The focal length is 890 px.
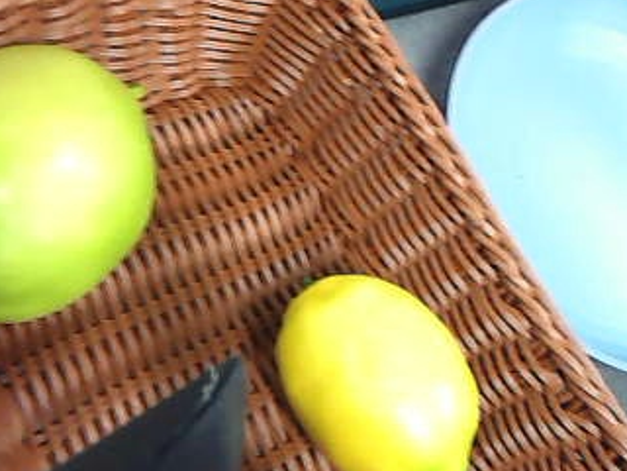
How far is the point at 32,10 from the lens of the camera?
29.8 cm

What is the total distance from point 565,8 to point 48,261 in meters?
0.290

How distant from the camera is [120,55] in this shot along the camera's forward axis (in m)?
0.330

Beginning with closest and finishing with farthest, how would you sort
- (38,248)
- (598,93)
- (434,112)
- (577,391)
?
(38,248), (577,391), (434,112), (598,93)

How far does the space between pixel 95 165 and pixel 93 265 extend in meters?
0.030

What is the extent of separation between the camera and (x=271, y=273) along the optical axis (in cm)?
33.8

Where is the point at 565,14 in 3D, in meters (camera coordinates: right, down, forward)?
(0.127, -0.112, 0.436)

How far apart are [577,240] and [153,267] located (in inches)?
7.63

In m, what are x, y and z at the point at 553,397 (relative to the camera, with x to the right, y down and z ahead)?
(0.084, 0.057, 0.307)

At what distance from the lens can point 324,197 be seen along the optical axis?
353mm

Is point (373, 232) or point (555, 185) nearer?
point (373, 232)

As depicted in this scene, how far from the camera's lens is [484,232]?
12.32 inches

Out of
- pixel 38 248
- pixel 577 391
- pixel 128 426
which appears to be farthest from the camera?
pixel 577 391

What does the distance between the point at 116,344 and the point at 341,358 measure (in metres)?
0.079

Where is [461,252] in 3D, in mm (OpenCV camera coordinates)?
(54, 6, 320)

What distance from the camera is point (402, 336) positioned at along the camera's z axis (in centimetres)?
28.4

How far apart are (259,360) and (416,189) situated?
0.274 feet

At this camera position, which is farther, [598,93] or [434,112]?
[598,93]

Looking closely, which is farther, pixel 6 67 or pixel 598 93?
pixel 598 93

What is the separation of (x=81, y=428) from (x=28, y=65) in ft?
0.375

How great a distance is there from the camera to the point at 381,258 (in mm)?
341

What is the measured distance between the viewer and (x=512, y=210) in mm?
397

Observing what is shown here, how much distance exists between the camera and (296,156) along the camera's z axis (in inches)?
14.19
